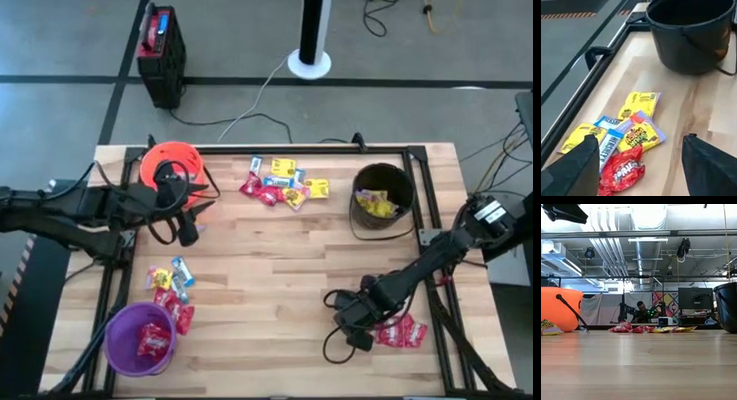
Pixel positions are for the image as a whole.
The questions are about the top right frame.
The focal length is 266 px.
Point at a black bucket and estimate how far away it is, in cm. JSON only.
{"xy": [693, 29], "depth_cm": 46.8}
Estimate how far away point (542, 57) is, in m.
2.538
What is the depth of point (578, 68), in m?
2.239
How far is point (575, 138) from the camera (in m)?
0.518
